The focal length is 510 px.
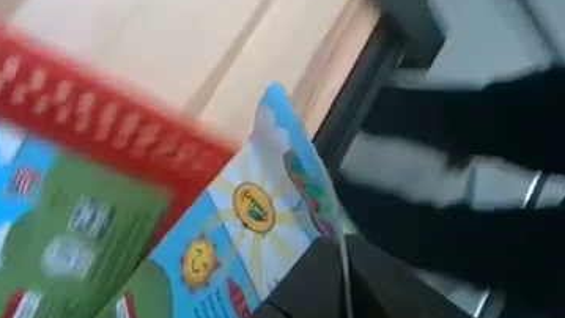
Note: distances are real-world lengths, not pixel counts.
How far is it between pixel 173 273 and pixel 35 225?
0.048 meters

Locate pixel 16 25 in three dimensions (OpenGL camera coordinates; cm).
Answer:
(-9.1, 4.6, -17.7)

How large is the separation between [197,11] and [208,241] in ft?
0.378

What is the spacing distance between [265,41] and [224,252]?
0.128m

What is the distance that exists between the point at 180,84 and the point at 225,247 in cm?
10.1

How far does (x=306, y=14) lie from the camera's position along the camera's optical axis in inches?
9.52

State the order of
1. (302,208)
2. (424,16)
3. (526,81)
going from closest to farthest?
(302,208), (424,16), (526,81)

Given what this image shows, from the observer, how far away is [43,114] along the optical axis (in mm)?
144

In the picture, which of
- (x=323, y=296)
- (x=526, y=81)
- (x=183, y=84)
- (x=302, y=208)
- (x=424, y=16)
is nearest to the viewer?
(x=323, y=296)

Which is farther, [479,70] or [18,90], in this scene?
[479,70]

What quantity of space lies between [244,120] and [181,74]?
35 millimetres

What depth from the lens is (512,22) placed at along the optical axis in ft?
5.417

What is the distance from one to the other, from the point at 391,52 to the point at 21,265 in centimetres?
20.0

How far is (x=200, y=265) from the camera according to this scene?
13.4 centimetres

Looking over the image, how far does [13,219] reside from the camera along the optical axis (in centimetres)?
15.1

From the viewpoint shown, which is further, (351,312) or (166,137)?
(166,137)

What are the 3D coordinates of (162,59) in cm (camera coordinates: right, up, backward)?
(-4.8, 4.0, -20.6)

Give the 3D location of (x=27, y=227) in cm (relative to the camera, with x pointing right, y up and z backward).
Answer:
(-7.6, -2.1, -15.3)

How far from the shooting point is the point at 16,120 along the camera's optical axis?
0.144 metres

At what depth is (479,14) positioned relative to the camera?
1.557 m

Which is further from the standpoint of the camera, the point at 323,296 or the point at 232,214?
the point at 232,214

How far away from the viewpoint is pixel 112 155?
15.7 centimetres

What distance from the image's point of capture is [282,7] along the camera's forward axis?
23.4 cm
